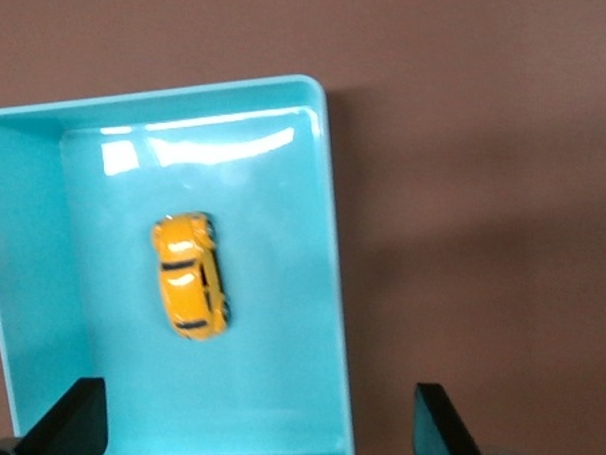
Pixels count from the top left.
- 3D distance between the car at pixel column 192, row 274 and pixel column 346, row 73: 0.201m.
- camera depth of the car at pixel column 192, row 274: 0.415m.
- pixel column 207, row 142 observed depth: 0.430m.
